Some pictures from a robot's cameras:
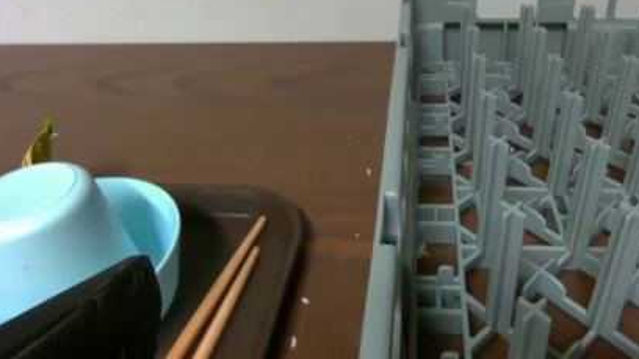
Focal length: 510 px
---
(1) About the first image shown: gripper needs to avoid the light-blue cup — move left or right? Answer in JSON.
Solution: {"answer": "right"}
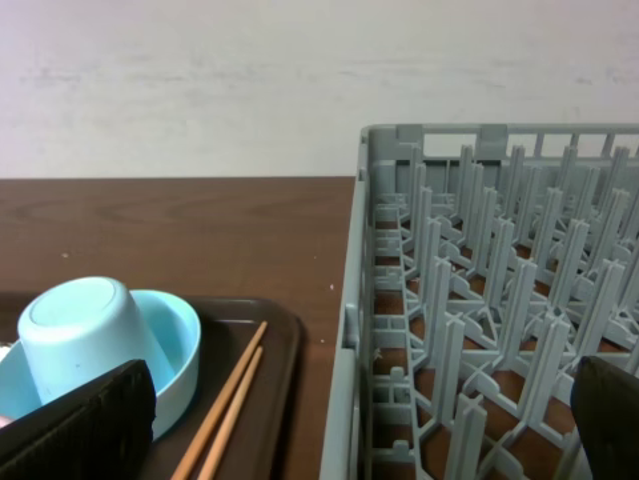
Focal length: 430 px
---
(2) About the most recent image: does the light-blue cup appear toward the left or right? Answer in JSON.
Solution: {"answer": "left"}
